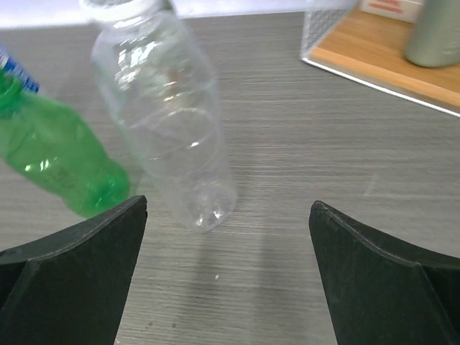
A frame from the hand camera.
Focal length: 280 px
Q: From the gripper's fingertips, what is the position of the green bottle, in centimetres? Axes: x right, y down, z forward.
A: (-12.5, -3.7, 4.5)
